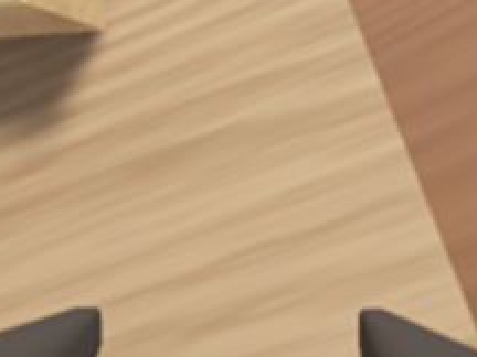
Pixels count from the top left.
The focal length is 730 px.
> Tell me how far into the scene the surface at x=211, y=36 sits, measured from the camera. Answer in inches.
9.8 inches
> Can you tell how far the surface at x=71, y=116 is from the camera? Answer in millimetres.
261 millimetres
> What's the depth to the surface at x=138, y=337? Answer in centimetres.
26.1 centimetres
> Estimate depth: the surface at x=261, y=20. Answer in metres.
0.244 metres
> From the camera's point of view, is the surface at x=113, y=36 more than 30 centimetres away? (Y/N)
N
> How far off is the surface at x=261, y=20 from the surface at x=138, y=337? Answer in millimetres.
117 millimetres
